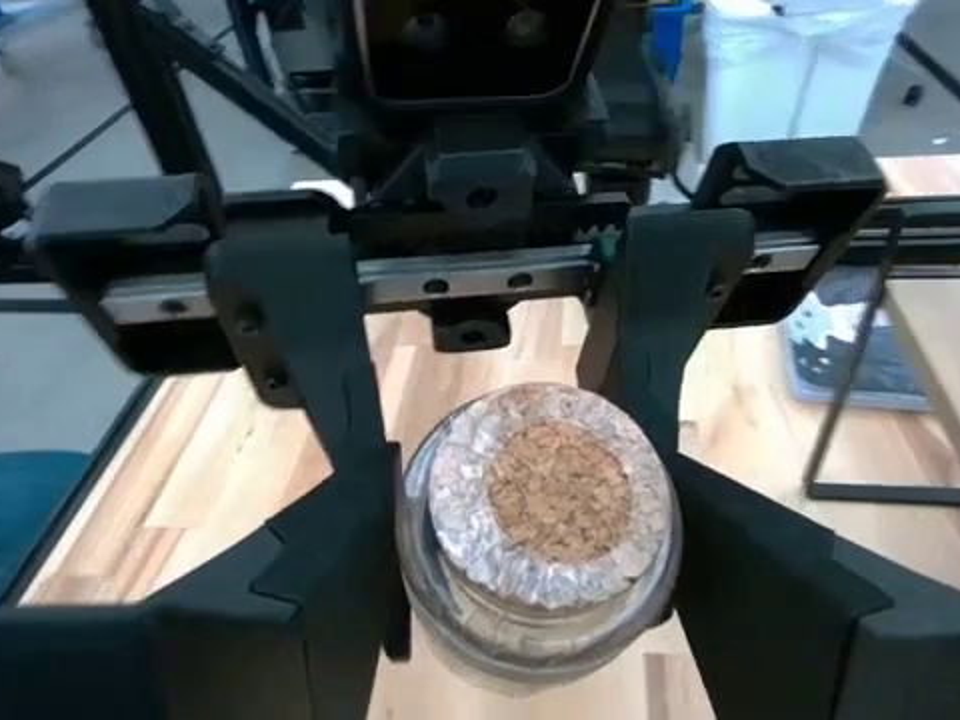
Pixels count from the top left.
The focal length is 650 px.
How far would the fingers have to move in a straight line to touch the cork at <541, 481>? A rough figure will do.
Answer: about 3 centimeters
